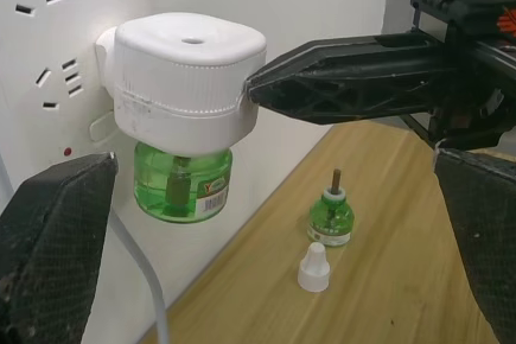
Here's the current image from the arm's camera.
(1) Across, is the small white cap bigger than 0.6 inches?
A) No
B) Yes
Solution: B)
(2) From where this photo was taken, how far away is the green liquid bottle?
A) 12.8 inches
B) 4.4 inches
C) 21.8 inches
D) 7.5 inches
Solution: D)
(3) what is distance between the small white cap and the green liquid bottle
A) 41.9 inches
B) 9.6 inches
C) 25.7 inches
D) 15.7 inches
Solution: B)
